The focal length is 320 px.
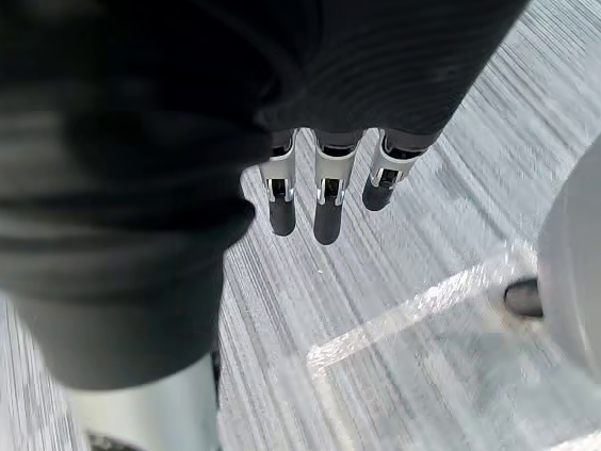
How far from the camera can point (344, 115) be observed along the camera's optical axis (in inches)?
3.17

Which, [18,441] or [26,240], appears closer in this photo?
[26,240]

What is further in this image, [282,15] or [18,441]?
[18,441]

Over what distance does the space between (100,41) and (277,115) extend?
0.119ft

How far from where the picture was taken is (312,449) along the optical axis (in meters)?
0.539

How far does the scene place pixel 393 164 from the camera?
135mm

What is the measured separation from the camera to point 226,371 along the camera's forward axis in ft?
2.155

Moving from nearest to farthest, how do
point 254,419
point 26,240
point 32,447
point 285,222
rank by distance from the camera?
1. point 26,240
2. point 285,222
3. point 254,419
4. point 32,447

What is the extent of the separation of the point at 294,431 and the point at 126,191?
0.639m

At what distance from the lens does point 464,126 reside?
558 millimetres

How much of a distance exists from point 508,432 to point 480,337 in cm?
13.2

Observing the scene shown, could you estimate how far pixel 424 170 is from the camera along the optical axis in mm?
569

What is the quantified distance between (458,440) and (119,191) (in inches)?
22.92

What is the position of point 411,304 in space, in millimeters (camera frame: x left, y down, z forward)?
(-184, 130, 524)

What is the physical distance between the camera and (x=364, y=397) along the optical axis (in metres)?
0.521

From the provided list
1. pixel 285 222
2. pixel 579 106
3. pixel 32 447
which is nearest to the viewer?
pixel 285 222

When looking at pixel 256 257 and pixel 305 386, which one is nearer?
pixel 305 386

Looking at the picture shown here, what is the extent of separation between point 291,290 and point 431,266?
26.1cm

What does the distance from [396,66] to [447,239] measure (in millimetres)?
517

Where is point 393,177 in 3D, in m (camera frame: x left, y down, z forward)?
(-0.042, -0.022, 0.146)

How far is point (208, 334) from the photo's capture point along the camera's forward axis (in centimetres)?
6.0

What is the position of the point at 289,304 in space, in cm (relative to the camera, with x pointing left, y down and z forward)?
(2.2, 15.4, 62.2)

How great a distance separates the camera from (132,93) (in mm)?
41
